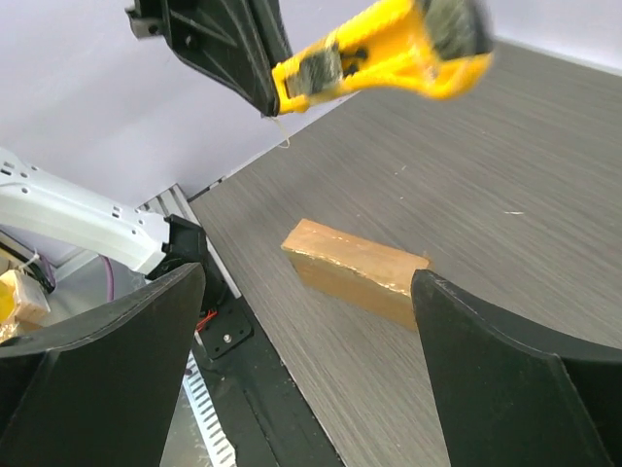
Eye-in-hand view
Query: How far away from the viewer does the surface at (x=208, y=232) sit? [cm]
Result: 67.6 centimeters.
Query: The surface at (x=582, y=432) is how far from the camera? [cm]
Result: 6.0 centimeters.
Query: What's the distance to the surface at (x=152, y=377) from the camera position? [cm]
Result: 10.5 centimeters.
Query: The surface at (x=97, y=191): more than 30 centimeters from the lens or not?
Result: Yes.
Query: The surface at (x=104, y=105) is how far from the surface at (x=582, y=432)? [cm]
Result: 72.1 centimeters.
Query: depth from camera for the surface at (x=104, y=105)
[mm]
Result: 620 millimeters.
